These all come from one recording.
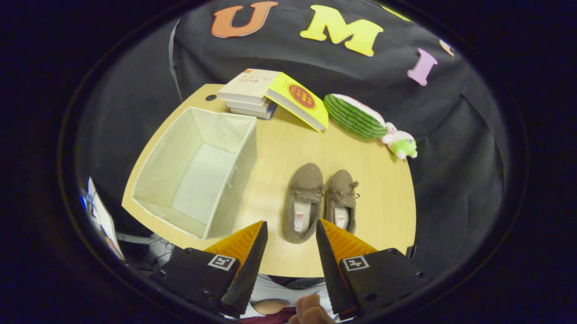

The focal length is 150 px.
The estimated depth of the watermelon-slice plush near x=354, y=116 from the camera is 500 mm.
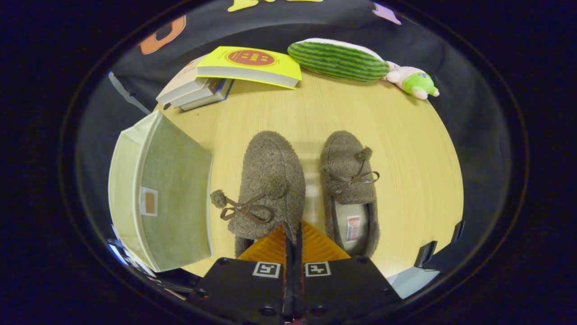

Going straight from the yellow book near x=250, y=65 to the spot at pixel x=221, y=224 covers 422 mm.
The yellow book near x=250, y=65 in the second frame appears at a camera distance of 267 mm.
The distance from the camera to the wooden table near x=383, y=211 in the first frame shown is 447 mm.
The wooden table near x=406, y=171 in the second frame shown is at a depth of 271 mm.
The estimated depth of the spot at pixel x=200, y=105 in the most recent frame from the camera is 351 mm.
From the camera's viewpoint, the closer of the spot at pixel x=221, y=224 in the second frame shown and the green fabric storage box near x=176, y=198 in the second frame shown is the green fabric storage box near x=176, y=198 in the second frame shown.
